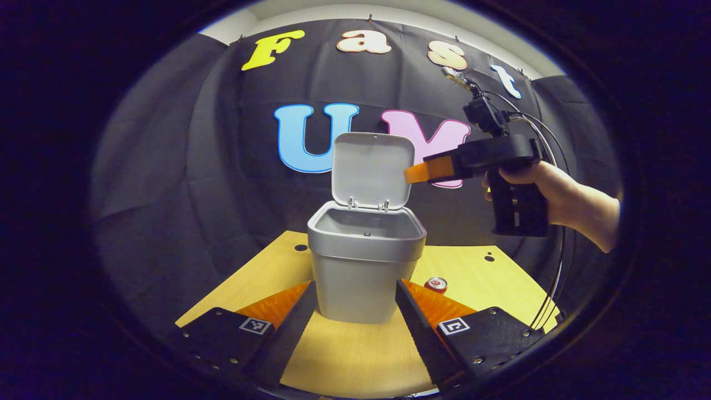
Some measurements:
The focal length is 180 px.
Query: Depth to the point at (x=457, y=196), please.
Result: Estimated at 67.2 cm.
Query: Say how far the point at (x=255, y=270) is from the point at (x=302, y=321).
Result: That's roughly 53.5 cm.
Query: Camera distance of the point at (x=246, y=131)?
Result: That's 60.9 cm.
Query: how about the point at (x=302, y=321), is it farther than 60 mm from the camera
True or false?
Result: true
